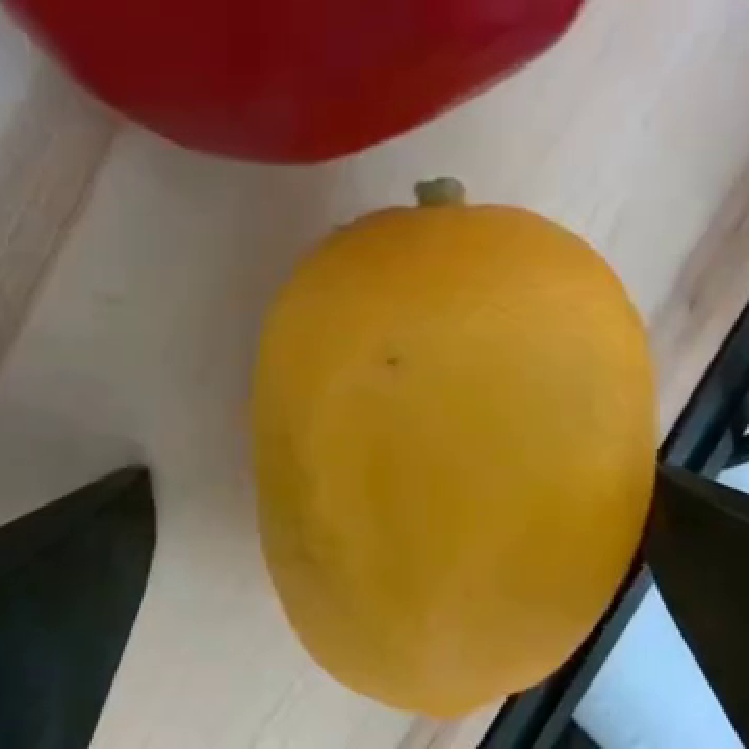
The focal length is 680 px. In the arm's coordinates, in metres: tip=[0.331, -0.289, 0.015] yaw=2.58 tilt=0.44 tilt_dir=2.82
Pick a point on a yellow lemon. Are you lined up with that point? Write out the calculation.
Yellow lemon: at (452, 446)
Spot straight below the gripper: (395, 499)
Offset right in the picture ~ -0.011 m (as if seen from straight overhead; perspective puts the point's pixel right of the landing spot)
Offset up in the picture ~ 0.021 m
Picture right, in the arm's axes = (cos(yaw), sin(yaw)) = (cos(2.58), sin(2.58)) = (-0.846, 0.533)
Picture up, in the arm's axes = (-sin(yaw), cos(yaw)) = (-0.533, -0.846)
Move = offset right * picture right + offset up * picture up = -0.011 * (-0.846, 0.533) + 0.021 * (-0.533, -0.846) = (-0.002, -0.024) m
New position = tip + move = (0.331, -0.289) + (-0.002, -0.024) = (0.329, -0.313) m
Length of the move = sqrt((-0.002)**2 + (-0.024)**2) = 0.024 m
Lined up (within 0.02 m)? 0.024 >= 0.02, so no
